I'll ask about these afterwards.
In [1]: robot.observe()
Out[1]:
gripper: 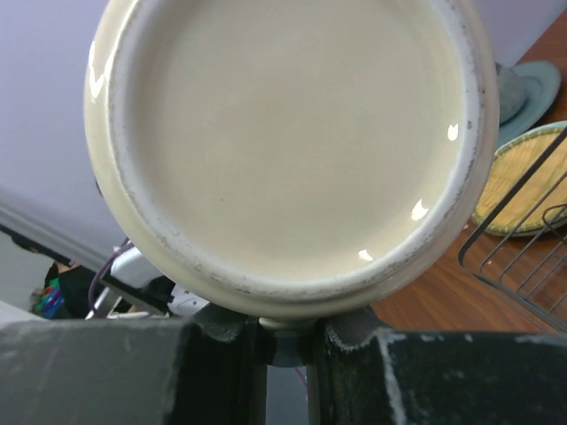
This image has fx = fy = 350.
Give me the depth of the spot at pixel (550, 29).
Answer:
0.679 m.
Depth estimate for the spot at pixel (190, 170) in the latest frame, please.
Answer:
0.077 m.
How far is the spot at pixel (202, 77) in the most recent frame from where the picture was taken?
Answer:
0.077 m.
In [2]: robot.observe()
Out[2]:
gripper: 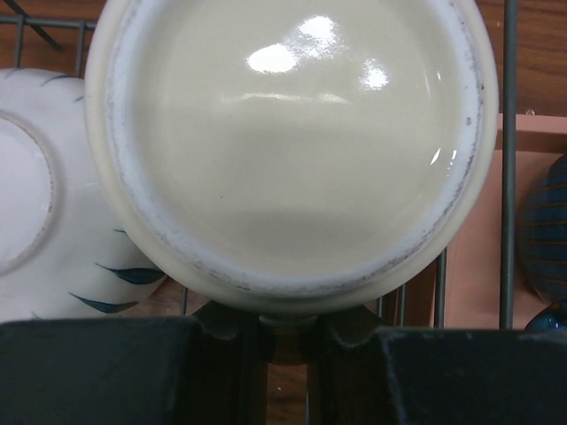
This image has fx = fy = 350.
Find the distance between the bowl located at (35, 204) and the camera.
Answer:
0.108 m.
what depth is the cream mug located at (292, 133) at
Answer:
0.079 m.
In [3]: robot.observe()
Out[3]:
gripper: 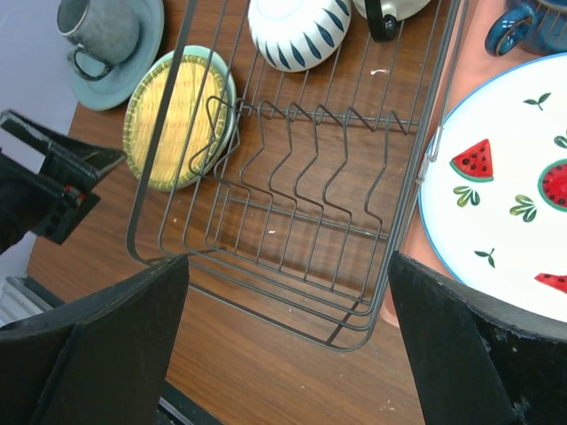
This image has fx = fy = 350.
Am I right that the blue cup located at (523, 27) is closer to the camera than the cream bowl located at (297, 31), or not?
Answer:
Yes.
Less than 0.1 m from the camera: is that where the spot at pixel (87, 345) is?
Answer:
Yes.
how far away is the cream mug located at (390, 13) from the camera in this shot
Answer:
0.315 m.
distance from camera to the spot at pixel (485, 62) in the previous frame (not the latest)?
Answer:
0.078 m.
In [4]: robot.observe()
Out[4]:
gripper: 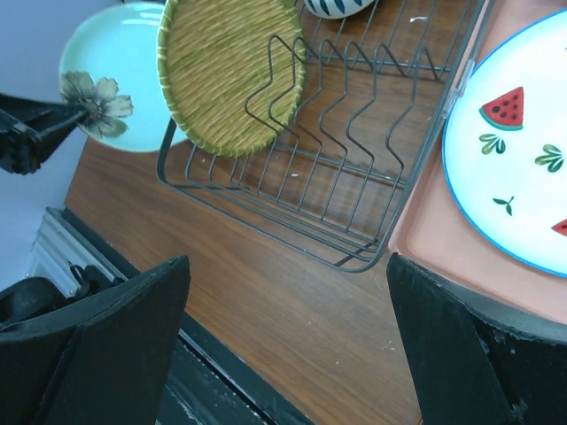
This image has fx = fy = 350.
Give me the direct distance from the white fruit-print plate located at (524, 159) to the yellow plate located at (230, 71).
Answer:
0.273 m.
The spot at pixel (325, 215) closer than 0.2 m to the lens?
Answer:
No.
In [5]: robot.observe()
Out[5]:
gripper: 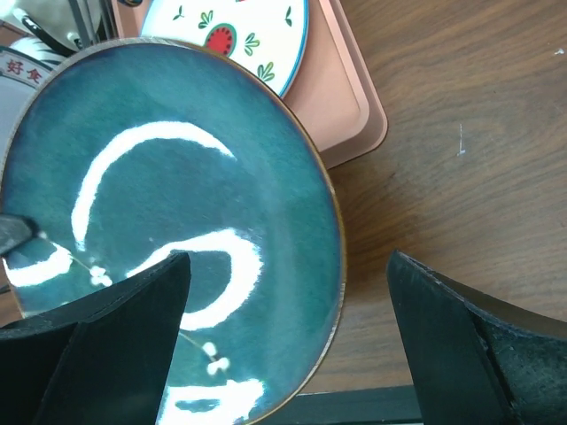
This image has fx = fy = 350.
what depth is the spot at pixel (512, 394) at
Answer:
0.066 m.
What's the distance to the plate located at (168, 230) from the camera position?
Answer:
0.200 m.
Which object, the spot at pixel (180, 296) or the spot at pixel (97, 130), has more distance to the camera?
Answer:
The spot at pixel (97, 130).
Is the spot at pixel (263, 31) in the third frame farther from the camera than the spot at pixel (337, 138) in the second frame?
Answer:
Yes.
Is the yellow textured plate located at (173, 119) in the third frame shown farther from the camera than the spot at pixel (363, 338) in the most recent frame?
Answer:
Yes.
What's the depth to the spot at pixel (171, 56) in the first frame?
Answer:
0.075 m.
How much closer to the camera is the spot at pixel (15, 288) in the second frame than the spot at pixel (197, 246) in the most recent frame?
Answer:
0.085 m.
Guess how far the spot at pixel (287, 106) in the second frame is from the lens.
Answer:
0.078 m.
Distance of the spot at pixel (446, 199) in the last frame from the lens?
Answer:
0.269 m.
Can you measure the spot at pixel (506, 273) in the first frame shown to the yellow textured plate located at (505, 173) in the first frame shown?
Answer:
0.165 m.
